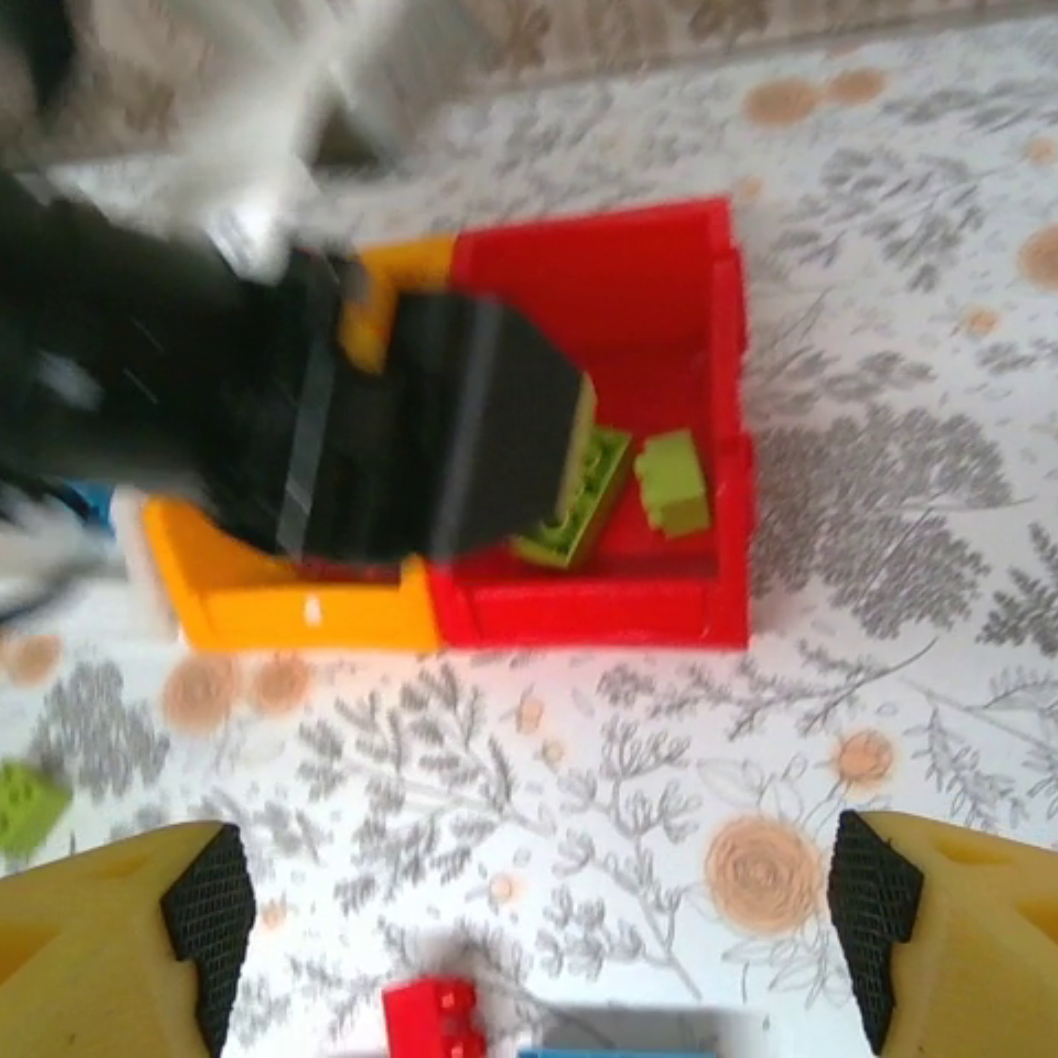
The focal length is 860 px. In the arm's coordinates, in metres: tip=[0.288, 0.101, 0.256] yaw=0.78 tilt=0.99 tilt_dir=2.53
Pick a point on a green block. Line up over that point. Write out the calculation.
Green block: pixel (20, 805)
Where the gripper would land: (725, 968)
Offset right in the picture ~ -0.295 m
Offset up in the picture ~ 0.072 m
Picture right, in the arm's axes = (cos(yaw), sin(yaw)) = (cos(0.78), sin(0.78)) = (0.711, 0.703)
Picture up, in the arm's axes = (-sin(yaw), cos(yaw)) = (-0.703, 0.711)
Move = offset right * picture right + offset up * picture up = -0.295 * (0.711, 0.703) + 0.072 * (-0.703, 0.711) = (-0.260, -0.156) m
Target = tip + move = (0.288, 0.101) + (-0.260, -0.156) = (0.028, -0.055) m
Distance to move = sqrt((-0.260)**2 + (-0.156)**2) = 0.303 m
Lined up to begin with (within 0.02 m)? 0.303 >= 0.02, so no
